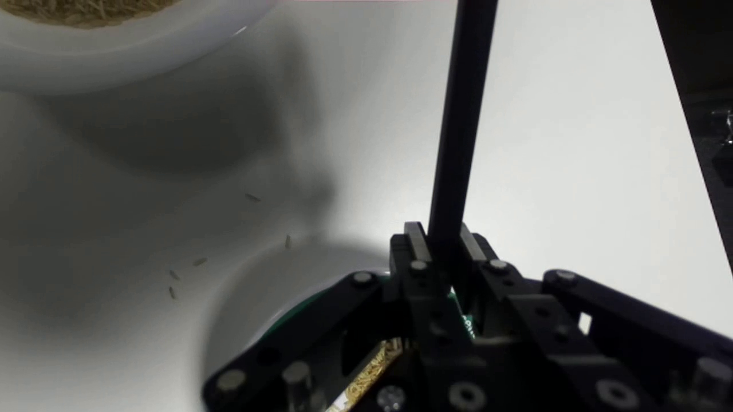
Of pixel (507, 268) and pixel (366, 163), which has the smaller depth? Return JSON.
Answer: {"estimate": "pixel (507, 268)"}
Estimate the camera's range to pixel (93, 299). In centimetres, please. Return JSON.
Answer: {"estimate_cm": 21.5}
From where this photo was taken, how far away is pixel (55, 178) (centimetres)? Return JSON.
Answer: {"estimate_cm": 20.3}
What's the camera depth reading for pixel (196, 222) (centimetres)? Return JSON.
Answer: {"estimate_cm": 22.4}
depth from camera for pixel (103, 331)
In centimetres, please. Return JSON.
Answer: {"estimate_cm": 21.8}
does pixel (514, 337) exceed 20 centimeters in distance from the camera
Return JSON.
Answer: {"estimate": false}
How far apart, point to point, are pixel (514, 337) and pixel (93, 299) (centimetres)? Return JSON.
Answer: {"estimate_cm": 22.0}
I want to know how far pixel (55, 178) is from pixel (103, 331). In centimetres, please. Return JSON.
Answer: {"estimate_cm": 8.6}
